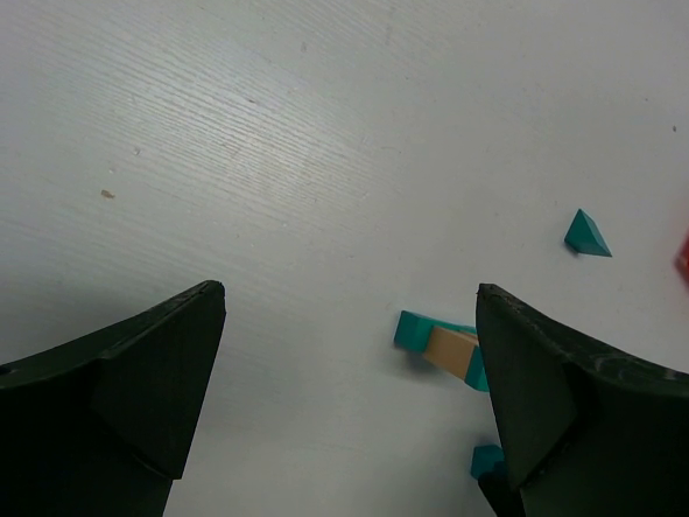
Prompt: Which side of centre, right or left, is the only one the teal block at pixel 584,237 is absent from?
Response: left

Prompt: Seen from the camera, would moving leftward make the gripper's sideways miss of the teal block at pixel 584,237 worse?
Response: yes

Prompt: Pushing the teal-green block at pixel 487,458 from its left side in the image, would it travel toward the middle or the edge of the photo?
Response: the edge

